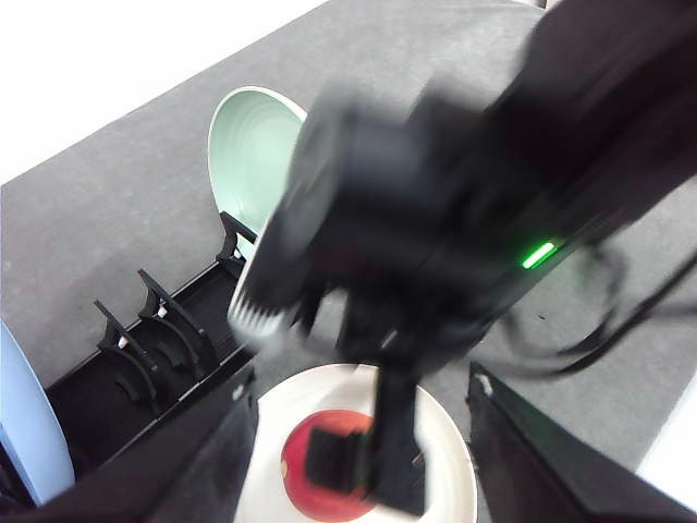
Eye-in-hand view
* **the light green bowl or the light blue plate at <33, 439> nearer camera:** The light blue plate
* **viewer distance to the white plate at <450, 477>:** 394 mm
